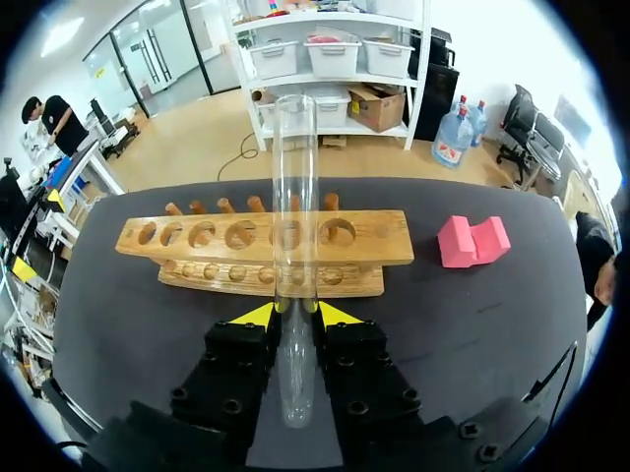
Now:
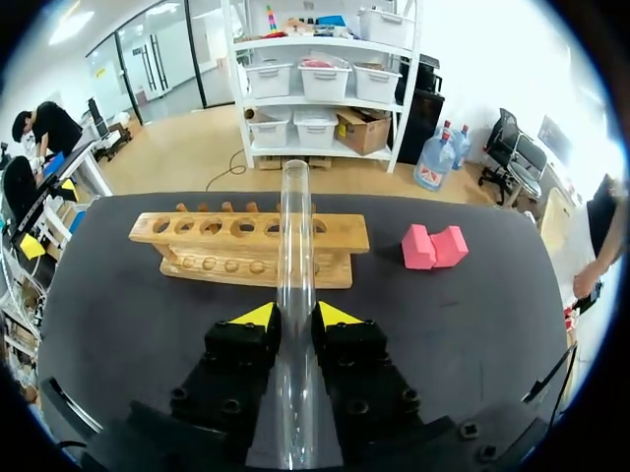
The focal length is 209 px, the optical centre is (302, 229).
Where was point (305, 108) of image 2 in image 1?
[315, 86]
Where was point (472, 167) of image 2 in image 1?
[489, 144]
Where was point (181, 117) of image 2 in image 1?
[188, 106]
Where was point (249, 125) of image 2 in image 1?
[258, 107]
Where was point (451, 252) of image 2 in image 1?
[492, 247]
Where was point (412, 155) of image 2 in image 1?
[429, 132]
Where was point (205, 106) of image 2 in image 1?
[211, 93]
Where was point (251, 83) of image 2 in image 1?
[256, 64]
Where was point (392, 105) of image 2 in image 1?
[406, 80]
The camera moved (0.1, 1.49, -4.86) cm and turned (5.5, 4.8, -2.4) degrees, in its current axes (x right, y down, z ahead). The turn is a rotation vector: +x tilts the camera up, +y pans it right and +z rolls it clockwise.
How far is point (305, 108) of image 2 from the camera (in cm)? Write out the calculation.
In image 1: (315, 86)
Lens distortion: too large to triangulate
Depth by eye ≈ 141.7 cm
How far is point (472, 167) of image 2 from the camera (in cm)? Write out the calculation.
In image 1: (489, 144)
Lens distortion: too large to triangulate
Depth by eye ≈ 171.2 cm
